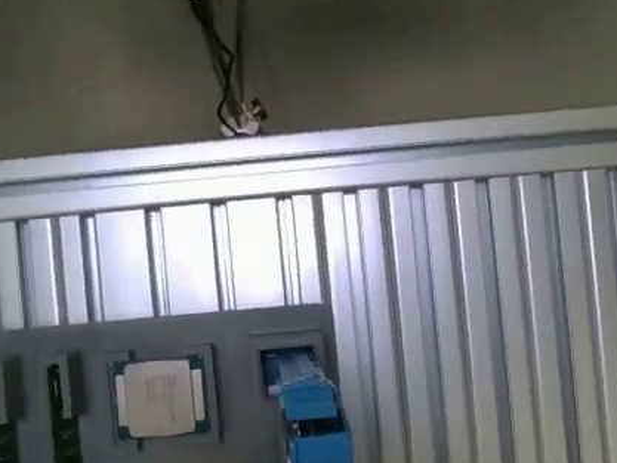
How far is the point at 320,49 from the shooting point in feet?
3.992

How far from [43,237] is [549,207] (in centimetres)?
30.7

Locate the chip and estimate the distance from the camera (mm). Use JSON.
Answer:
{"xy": [162, 397], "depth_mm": 312}

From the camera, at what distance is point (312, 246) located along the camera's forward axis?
348 millimetres

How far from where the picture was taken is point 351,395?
13.34 inches

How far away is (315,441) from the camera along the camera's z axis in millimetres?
181

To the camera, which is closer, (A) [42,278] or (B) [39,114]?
(A) [42,278]

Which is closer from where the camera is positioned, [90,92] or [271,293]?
[271,293]

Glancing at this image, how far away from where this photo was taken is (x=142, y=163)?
34.6 cm

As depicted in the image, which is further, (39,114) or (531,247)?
(39,114)

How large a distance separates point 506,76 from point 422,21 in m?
0.206

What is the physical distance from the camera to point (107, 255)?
341 mm

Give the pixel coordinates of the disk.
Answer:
(290, 370)

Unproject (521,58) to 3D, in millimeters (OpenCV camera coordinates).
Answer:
(437, -355, 1241)

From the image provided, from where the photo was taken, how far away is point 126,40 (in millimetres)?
1209

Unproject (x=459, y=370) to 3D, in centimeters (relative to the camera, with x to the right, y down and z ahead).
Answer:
(8.9, 8.3, 34.4)

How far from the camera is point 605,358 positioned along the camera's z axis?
0.350m

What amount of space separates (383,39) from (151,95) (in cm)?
48.9

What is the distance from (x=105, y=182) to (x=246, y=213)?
87mm
